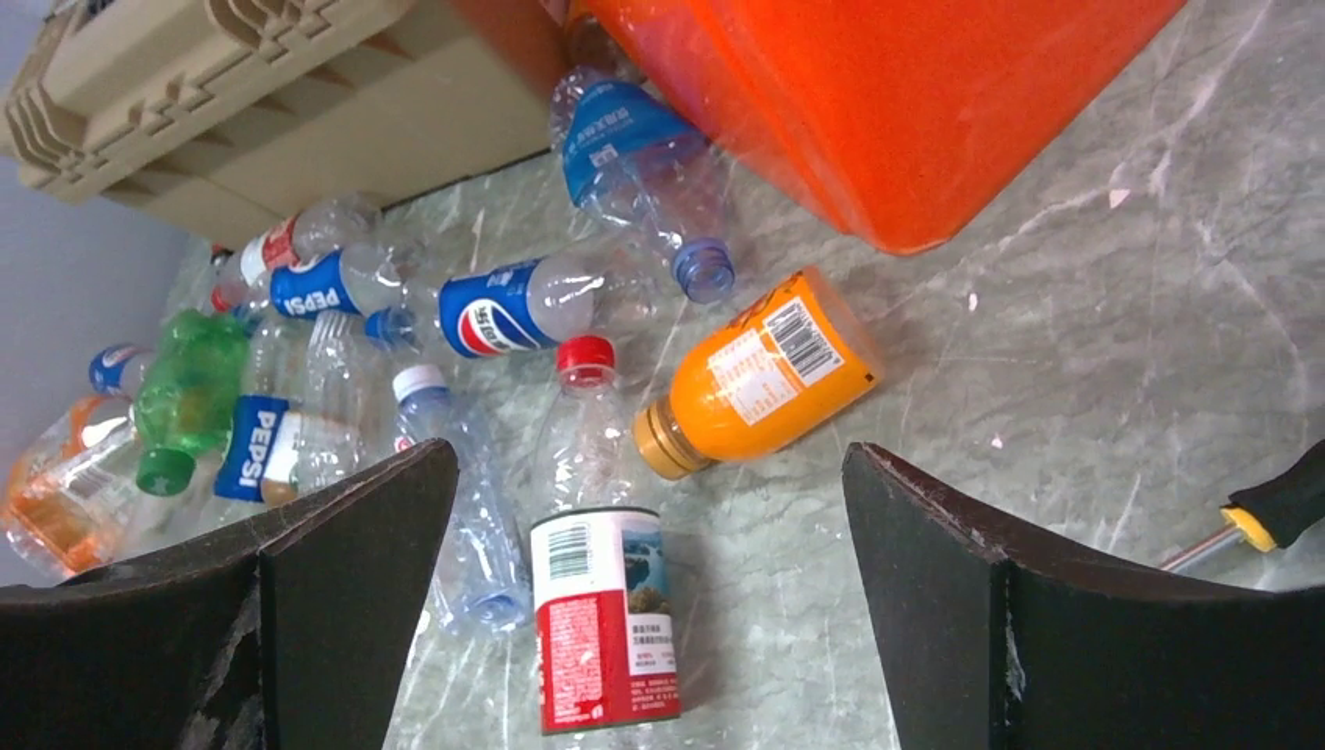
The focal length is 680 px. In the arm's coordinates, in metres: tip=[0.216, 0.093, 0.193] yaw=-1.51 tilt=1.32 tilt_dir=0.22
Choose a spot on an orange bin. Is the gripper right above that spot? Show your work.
Orange bin: pixel (889, 105)
Where the gripper would land: (879, 558)
Offset right in the image ≈ 0.051 m
Offset up in the image ≈ 0.140 m
Image right, in the arm's axes = (cos(yaw), sin(yaw)) = (cos(-1.51), sin(-1.51)) = (0.061, -0.998)
Image up, in the arm's axes = (-sin(yaw), cos(yaw)) = (0.998, 0.061)
Move = offset right · image right + offset up · image up = 0.051 · (0.061, -0.998) + 0.140 · (0.998, 0.061) = (0.143, -0.042) m
Target = tip + move = (0.216, 0.093) + (0.143, -0.042) = (0.359, 0.051) m
Distance to move = √(0.143² + (-0.042)²) = 0.149 m
Lined up (within 0.02 m)? 0.149 ≥ 0.02, so no
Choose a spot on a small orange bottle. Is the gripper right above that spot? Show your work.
Small orange bottle: pixel (785, 366)
Where the gripper would land: (879, 558)
Offset right in the image ≈ -0.016 m
Offset up in the image ≈ 0.074 m
Image right, in the arm's axes = (cos(yaw), sin(yaw)) = (cos(-1.51), sin(-1.51)) = (0.061, -0.998)
Image up, in the arm's axes = (-sin(yaw), cos(yaw)) = (0.998, 0.061)
Move = offset right · image right + offset up · image up = -0.016 · (0.061, -0.998) + 0.074 · (0.998, 0.061) = (0.073, 0.020) m
Target = tip + move = (0.216, 0.093) + (0.073, 0.020) = (0.289, 0.113) m
Distance to move = √(0.073² + 0.020²) = 0.076 m
Lined up (within 0.02 m)? 0.076 ≥ 0.02, so no
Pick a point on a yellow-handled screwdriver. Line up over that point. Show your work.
Yellow-handled screwdriver: pixel (1272, 511)
Where the gripper would land: (879, 558)
Offset right in the image ≈ 0.137 m
Offset up in the image ≈ 0.005 m
Image right, in the arm's axes = (cos(yaw), sin(yaw)) = (cos(-1.51), sin(-1.51)) = (0.061, -0.998)
Image up, in the arm's axes = (-sin(yaw), cos(yaw)) = (0.998, 0.061)
Move = offset right · image right + offset up · image up = 0.137 · (0.061, -0.998) + 0.005 · (0.998, 0.061) = (0.013, -0.136) m
Target = tip + move = (0.216, 0.093) + (0.013, -0.136) = (0.229, -0.043) m
Distance to move = √(0.013² + (-0.136)²) = 0.137 m
Lined up before moving (within 0.02 m)? 0.137 ≥ 0.02, so no
